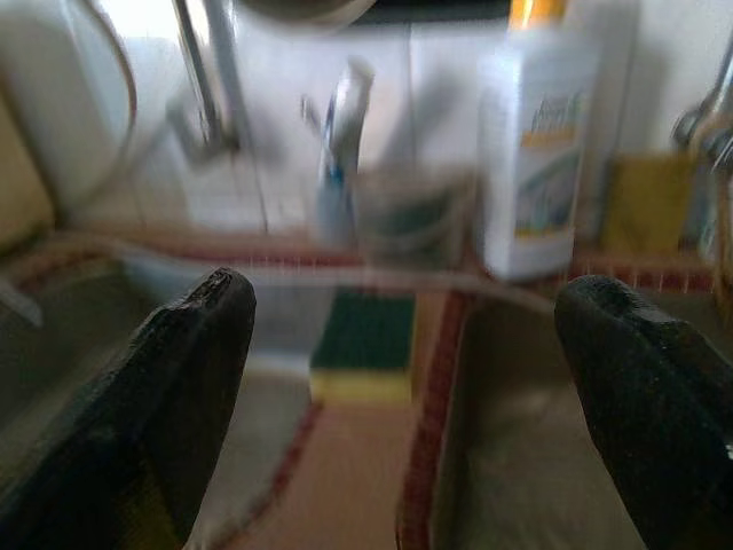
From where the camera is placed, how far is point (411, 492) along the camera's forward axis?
0.812 ft

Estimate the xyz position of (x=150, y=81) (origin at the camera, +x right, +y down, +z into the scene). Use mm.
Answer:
(-250, -217, 526)

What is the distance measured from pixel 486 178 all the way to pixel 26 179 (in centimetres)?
57.5

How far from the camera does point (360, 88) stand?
38.5 centimetres

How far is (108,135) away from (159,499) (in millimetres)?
631

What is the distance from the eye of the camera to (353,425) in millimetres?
290

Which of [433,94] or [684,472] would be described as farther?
[433,94]

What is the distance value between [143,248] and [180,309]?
54.9cm

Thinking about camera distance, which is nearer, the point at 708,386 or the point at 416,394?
the point at 708,386

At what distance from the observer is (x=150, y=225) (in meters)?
0.629

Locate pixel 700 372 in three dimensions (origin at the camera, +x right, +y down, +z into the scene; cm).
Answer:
(4.5, 1.4, 6.2)

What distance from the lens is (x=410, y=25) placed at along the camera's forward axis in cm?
42.4

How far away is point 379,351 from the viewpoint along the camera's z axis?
1.028 ft

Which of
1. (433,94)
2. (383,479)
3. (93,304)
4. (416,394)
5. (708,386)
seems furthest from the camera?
(93,304)

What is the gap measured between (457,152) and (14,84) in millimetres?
561

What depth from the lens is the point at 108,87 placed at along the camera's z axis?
1.786 ft

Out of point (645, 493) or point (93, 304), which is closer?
point (645, 493)

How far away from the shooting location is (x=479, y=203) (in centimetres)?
41.4

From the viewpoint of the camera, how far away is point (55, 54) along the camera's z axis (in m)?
0.543

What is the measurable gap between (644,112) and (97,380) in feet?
1.560

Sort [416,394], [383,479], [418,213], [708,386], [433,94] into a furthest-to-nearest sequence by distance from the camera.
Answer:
[433,94], [418,213], [416,394], [383,479], [708,386]

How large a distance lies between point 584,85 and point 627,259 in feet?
0.573

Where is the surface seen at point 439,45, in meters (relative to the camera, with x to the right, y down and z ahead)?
(0.066, -0.211, 0.428)
